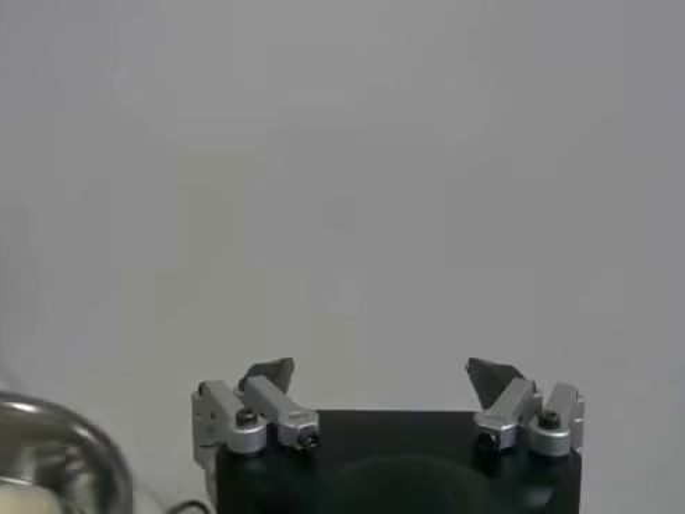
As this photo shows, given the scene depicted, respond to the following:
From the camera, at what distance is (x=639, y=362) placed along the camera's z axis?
30.5 centimetres

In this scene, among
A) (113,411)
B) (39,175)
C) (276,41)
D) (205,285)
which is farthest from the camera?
(39,175)

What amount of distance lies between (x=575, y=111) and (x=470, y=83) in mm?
83

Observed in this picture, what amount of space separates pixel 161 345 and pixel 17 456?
0.762ft

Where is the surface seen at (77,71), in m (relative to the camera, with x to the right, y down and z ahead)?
(-0.373, -0.260, 0.656)

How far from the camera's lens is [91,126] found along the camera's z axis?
2.116ft

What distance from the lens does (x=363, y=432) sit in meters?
0.153

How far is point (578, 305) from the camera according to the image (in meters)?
0.326

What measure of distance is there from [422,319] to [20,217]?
2.301ft

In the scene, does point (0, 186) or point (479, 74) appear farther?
point (0, 186)

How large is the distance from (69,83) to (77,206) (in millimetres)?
175

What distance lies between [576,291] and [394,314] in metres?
0.151

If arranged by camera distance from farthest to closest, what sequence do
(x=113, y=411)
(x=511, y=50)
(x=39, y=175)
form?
(x=39, y=175)
(x=113, y=411)
(x=511, y=50)

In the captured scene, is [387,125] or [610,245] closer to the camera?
[610,245]

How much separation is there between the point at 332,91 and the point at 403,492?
38.0 centimetres

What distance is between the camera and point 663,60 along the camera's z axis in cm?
30.1

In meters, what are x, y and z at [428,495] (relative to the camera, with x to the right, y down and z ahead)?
(0.023, 0.064, 0.121)

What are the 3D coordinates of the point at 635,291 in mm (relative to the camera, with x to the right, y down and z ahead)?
(204, 24, 307)

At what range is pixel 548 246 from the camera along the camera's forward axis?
0.335m

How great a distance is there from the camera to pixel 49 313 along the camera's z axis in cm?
71.9

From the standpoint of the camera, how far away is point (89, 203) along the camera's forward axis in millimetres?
657

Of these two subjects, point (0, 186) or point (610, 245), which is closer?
point (610, 245)

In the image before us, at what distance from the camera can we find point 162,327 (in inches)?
23.06
